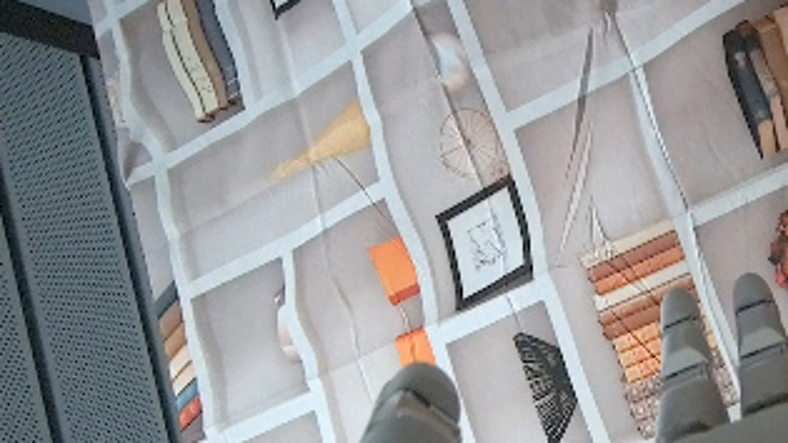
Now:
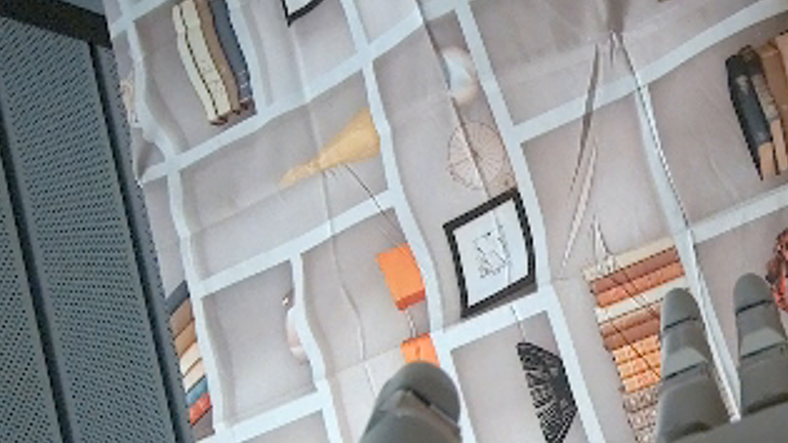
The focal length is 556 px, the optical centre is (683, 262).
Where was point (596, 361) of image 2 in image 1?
[596, 351]
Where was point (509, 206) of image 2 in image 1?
[503, 195]
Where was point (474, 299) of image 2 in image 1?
[468, 291]
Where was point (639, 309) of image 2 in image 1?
[638, 295]
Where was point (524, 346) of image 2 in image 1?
[521, 338]
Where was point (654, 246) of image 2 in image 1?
[652, 230]
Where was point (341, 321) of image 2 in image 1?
[333, 318]
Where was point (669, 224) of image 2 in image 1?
[667, 206]
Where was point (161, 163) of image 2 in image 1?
[148, 164]
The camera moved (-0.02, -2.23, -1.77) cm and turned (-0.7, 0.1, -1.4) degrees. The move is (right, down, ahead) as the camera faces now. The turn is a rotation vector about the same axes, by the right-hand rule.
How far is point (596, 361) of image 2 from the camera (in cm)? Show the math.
Same point in image 1: (596, 351)
Lens distortion: small, but non-square pixels can throw off triangulation
Depth by eye ≈ 59.7 cm
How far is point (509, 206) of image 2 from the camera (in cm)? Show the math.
Same point in image 1: (503, 195)
Lens distortion: small
With the camera's turn undone = (503, 195) rotated by (0.7, -0.1, 1.4) degrees = (503, 184)
Disparity in y = 184 - 206 = -22 px
Pixels from centre = 184 - 262 = -78 px
Depth = (focal length · move down - pixels from centre · move ahead) / disparity = (556 · (-2.23) - (-78) · (-1.77)) / (-22) = (-1239.88 - 138.06) / (-22) = -1377.94 / (-22) = 62.6 cm
